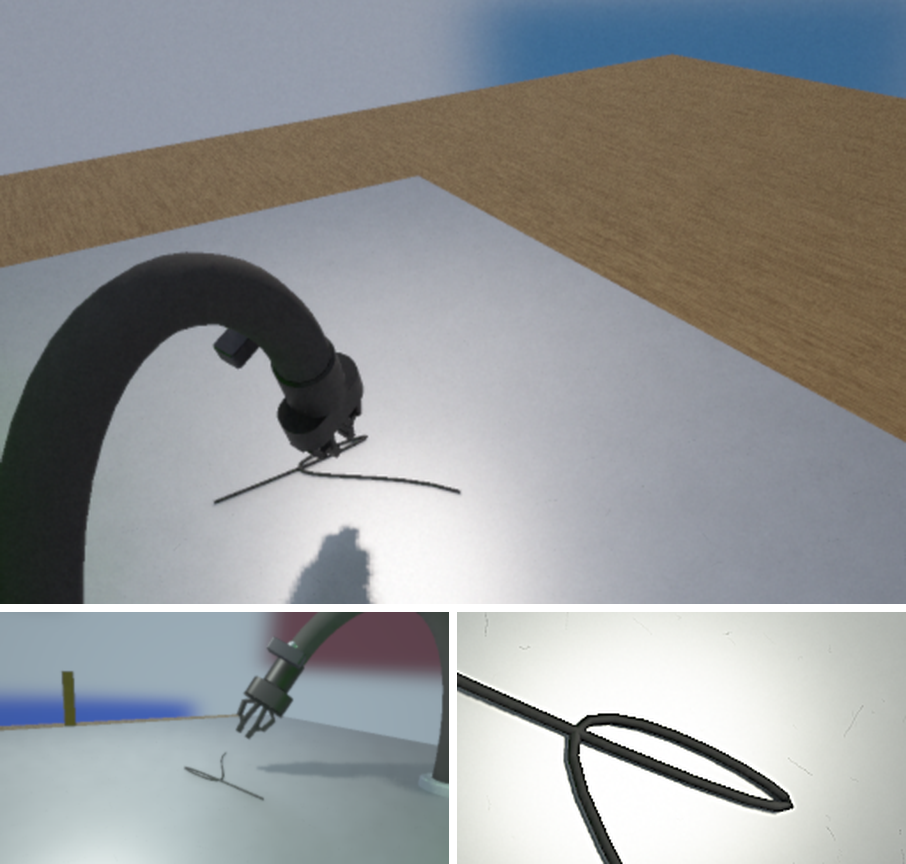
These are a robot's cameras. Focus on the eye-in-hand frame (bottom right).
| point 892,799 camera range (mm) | 308 |
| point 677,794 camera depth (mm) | 259 |
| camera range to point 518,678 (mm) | 241 |
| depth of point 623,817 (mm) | 246 |
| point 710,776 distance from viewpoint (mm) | 267 |
